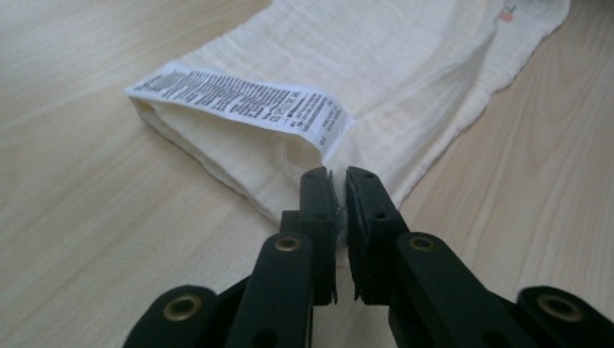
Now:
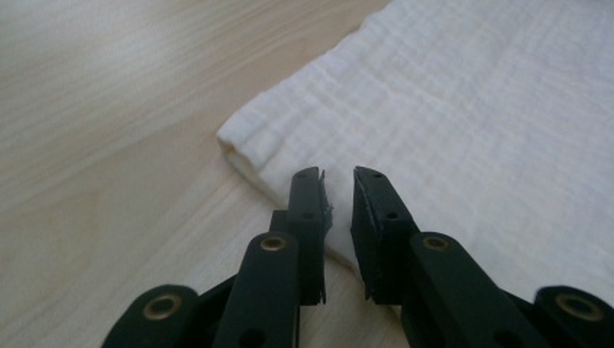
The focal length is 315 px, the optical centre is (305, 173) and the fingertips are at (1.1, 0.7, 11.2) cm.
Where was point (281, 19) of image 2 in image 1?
[203, 5]
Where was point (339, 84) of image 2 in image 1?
[245, 52]
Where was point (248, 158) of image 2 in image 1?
[162, 115]
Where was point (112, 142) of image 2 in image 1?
[34, 108]
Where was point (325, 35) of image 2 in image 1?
[241, 15]
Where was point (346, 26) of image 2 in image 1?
[262, 8]
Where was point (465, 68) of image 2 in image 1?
[363, 37]
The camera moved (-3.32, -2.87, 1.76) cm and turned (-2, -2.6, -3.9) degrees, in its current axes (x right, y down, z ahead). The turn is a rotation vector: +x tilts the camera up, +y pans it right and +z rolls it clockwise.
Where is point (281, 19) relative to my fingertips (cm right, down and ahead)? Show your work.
In image 1: (203, 5)
Lens distortion: small
With the camera's turn undone = (203, 5) rotated by (2, 2.6, 3.9) degrees = (229, -13)
Parallax in x = 229 − 281 = -52 px
Pixels from centre = 229 − 305 = -76 px
Depth = (focal length × move right − pixels from centre × move ahead) ÷ parallax = (315 × (-3.32) − (-76) × 1.76) ÷ (-52) = (-1045.8 − (-133.76)) ÷ (-52) = -912.04 ÷ (-52) = 17.5 cm
Right of the camera = (x − centre x) × depth ÷ focal length = (281 − 305) × 17.5 ÷ 315 = -1.3 cm
Down from the camera = (y − centre y) × depth ÷ focal length = (19 − 173) × 17.5 ÷ 315 = -8.6 cm
Offset = (right, down, depth) − fingertips = (-1.3, -8.6, 17.5) − (1.1, 0.7, 11.2) = (-2.4, -9.3, 6.3) cm
Would the fingertips close on that exact spot? no
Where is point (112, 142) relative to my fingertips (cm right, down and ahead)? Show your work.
In image 1: (34, 108)
Lens distortion: small
With the camera's turn undone = (34, 108) rotated by (2, 2.6, 3.9) degrees = (61, 82)
Parallax in y = 82 − 142 = -60 px
Pixels from centre = 82 − 173 = -91 px
Depth = (focal length × move down − pixels from centre × move ahead) ÷ parallax = (315 × (-2.87) − (-91) × 1.76) ÷ (-60) = (-904.05 − (-160.16)) ÷ (-60) = -743.89 ÷ (-60) = 12.4 cm
Right of the camera = (x − centre x) × depth ÷ focal length = (112 − 305) × 12.4 ÷ 315 = -7.6 cm
Down from the camera = (y − centre y) × depth ÷ focal length = (142 − 173) × 12.4 ÷ 315 = -1.2 cm
Offset = (right, down, depth) − fingertips = (-7.6, -1.2, 12.4) − (1.1, 0.7, 11.2) = (-8.7, -1.9, 1.2) cm
Would the fingertips close on that exact spot? no
